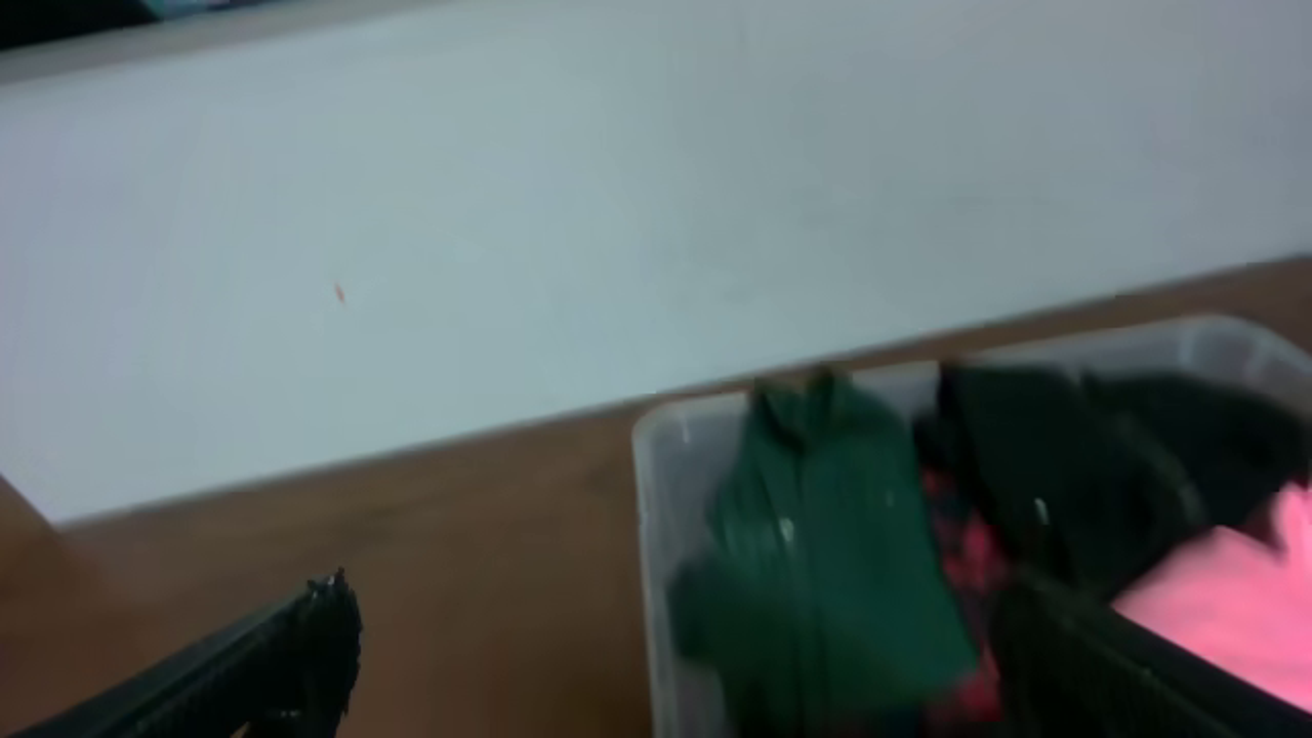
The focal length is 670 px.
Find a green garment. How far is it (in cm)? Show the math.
Location: (812, 607)
Opposite edges: (670, 595), (927, 518)
Size in the image = sqrt((927 - 670)**2 + (595 - 518)**2) = 268 px
True size ~ 13.1 cm
Distance from the camera = focal length * true size / size in the image = 670 * 13.1 / 268 = 32.8 cm
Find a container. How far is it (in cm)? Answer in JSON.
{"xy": [1222, 349], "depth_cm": 40.3}
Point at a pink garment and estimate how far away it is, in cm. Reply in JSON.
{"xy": [1222, 601], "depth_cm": 27.4}
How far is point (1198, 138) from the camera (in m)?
0.627
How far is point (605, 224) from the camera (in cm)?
57.0
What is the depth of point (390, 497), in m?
0.590
